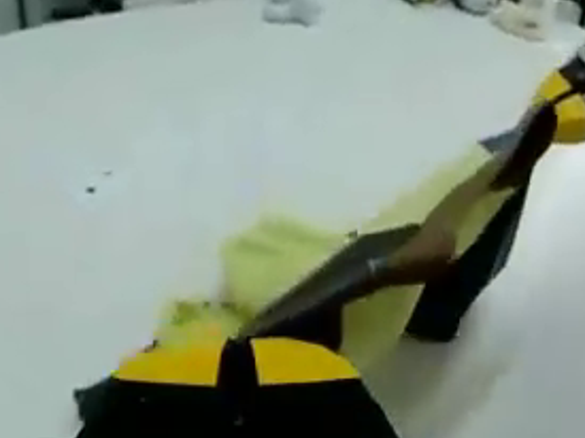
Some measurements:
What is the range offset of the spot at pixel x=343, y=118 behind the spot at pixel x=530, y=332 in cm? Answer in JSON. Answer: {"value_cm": 25.6}
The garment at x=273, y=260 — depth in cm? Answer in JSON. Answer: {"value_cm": 35.9}
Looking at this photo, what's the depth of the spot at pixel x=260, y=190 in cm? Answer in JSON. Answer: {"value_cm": 49.2}
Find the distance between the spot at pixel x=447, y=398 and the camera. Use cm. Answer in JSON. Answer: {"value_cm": 32.9}
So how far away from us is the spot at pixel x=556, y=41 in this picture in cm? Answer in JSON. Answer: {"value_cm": 121.3}
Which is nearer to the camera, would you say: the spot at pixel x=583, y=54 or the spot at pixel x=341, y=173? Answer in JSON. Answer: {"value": "spot at pixel x=583, y=54"}
